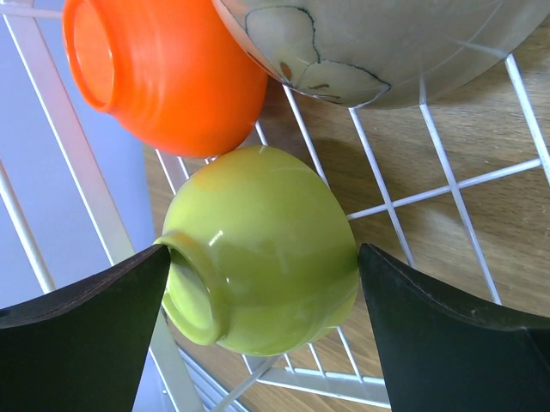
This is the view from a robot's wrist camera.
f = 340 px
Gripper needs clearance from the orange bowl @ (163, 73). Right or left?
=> right
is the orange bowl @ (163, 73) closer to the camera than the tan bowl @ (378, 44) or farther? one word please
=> farther
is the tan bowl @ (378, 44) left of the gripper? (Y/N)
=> N
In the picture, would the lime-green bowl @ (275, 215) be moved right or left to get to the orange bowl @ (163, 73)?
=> left
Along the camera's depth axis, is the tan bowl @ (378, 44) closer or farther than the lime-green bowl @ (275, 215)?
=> closer
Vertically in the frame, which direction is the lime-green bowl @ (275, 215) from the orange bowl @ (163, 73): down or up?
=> down
